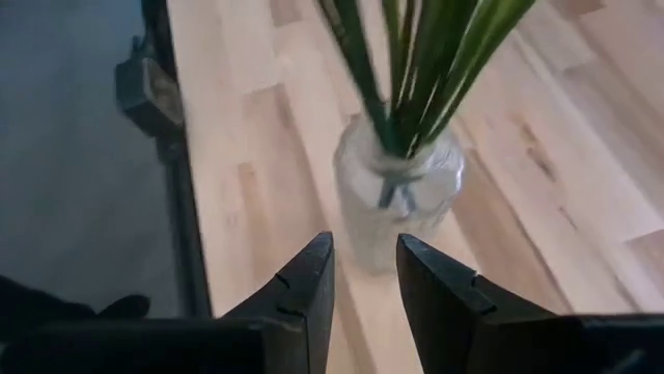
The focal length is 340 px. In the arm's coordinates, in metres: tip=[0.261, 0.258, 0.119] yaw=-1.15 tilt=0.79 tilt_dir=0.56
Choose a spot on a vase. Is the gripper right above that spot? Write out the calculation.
Vase: pixel (399, 192)
Going straight down, the gripper lands at: (381, 292)
Error right in the picture ≈ 0.011 m
Error up in the picture ≈ 0.022 m
Picture right, in the arm's axes = (cos(yaw), sin(yaw)) = (cos(-1.15), sin(-1.15)) = (0.408, -0.913)
Picture up, in the arm's axes = (-sin(yaw), cos(yaw)) = (0.913, 0.408)
Move = error right × picture right + error up × picture up = 0.011 × (0.408, -0.913) + 0.022 × (0.913, 0.408) = (0.025, -0.001) m
Target = tip + move = (0.261, 0.258) + (0.025, -0.001) = (0.286, 0.257) m
Distance to move = √(0.025² + (-0.001)²) = 0.025 m
Lined up (within 0.02 m)? 0.025 ≥ 0.02, so no
